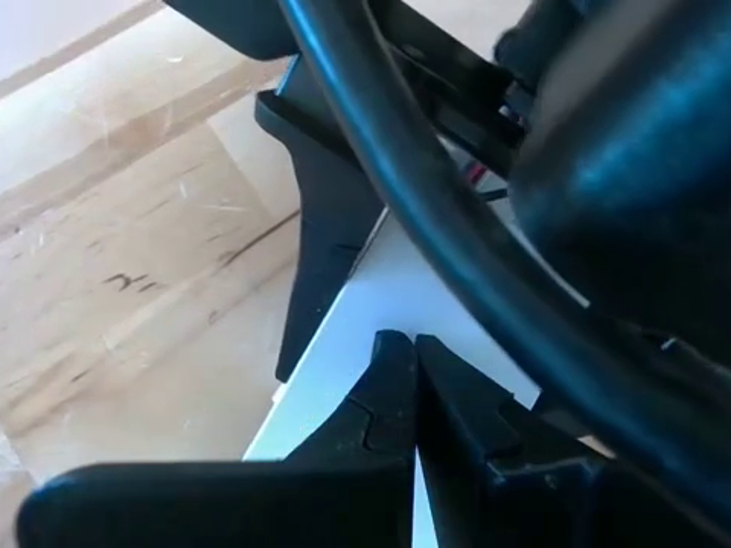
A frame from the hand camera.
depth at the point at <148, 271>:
159mm
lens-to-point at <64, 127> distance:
165mm
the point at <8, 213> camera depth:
160mm
